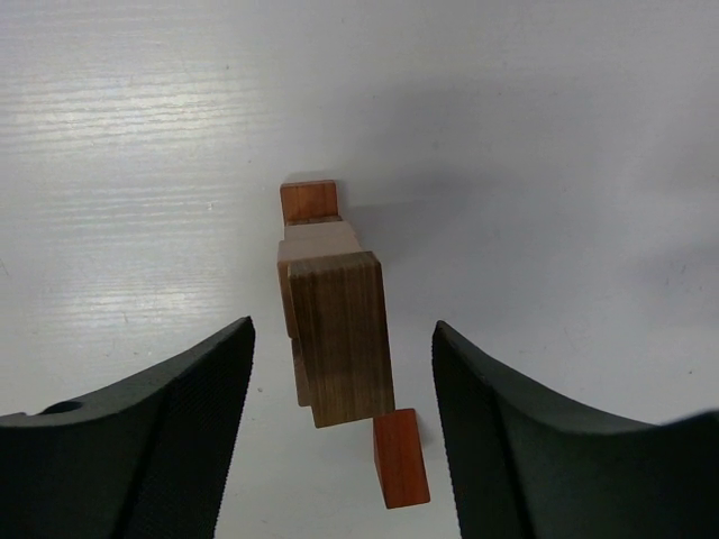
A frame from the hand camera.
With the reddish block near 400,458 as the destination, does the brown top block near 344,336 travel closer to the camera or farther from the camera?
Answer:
farther
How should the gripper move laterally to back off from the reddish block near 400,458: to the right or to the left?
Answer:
left
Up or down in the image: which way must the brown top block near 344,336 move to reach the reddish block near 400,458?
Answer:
down
